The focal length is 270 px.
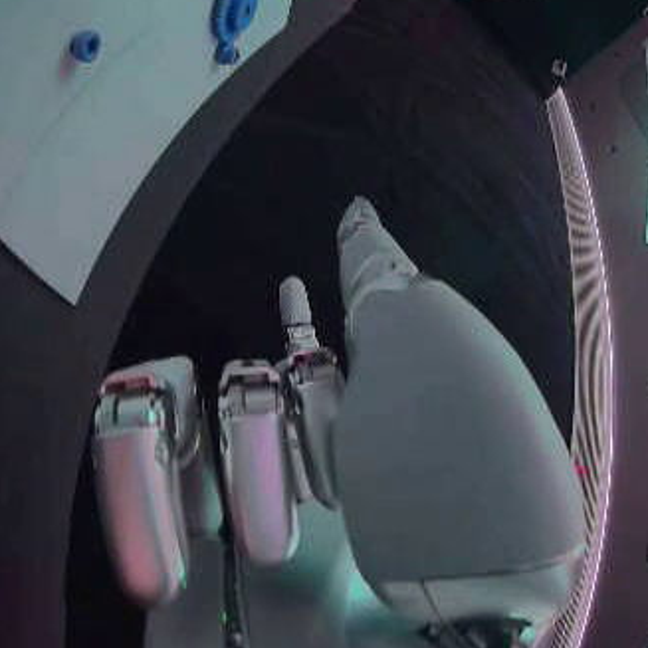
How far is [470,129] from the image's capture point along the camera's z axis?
109.6cm

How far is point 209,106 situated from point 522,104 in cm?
241.9

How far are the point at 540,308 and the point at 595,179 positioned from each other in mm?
1218

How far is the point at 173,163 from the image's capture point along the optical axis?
0.266m

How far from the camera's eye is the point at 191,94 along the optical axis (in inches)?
8.80

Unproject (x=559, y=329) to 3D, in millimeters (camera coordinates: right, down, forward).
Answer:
(1253, 16, 1072)

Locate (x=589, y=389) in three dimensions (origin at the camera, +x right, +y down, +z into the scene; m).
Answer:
(1.442, 0.284, 0.977)

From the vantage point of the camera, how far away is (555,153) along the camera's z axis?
61.86 inches

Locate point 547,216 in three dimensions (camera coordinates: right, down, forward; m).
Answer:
(1.364, -0.560, 1.233)

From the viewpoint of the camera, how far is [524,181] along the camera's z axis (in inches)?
47.24

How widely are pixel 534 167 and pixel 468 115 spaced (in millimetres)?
645

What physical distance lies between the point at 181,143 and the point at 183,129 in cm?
1.4

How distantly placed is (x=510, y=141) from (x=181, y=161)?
5.833ft

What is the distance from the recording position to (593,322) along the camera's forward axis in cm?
105.3

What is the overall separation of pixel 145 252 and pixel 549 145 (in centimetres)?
268.6

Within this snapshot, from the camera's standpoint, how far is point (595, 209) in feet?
3.807

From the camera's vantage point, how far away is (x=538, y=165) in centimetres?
133.3

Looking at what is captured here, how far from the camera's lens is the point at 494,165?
3.616 ft
